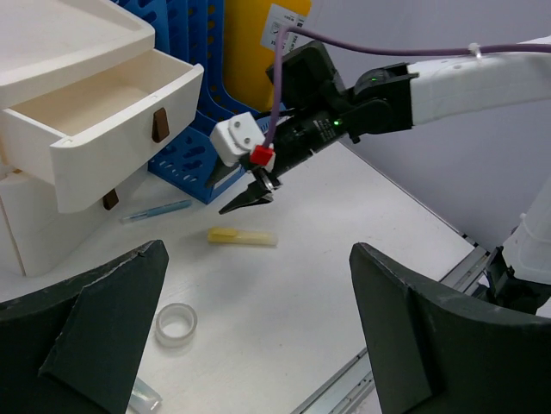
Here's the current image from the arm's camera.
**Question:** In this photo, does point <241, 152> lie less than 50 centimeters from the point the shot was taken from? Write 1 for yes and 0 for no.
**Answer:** 1

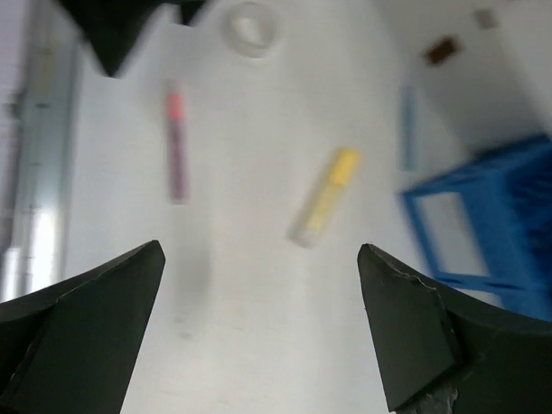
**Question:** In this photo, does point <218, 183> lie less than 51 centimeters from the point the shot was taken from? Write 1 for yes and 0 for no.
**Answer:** 1

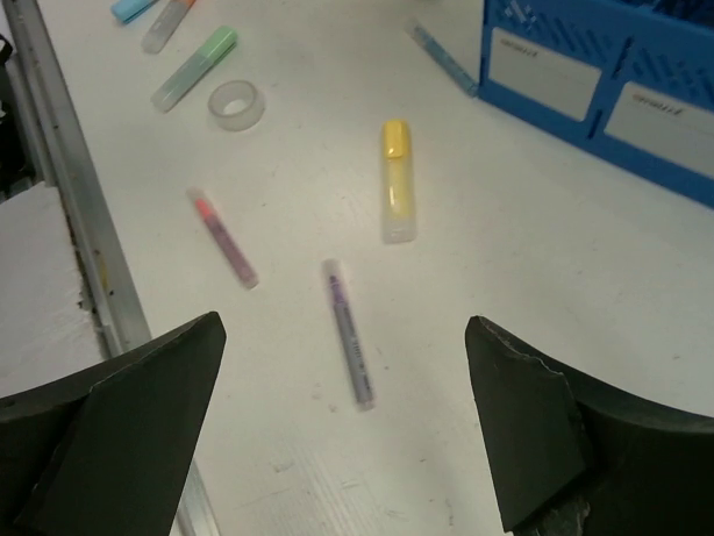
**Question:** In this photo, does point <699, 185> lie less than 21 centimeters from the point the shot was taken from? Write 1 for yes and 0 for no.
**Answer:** 0

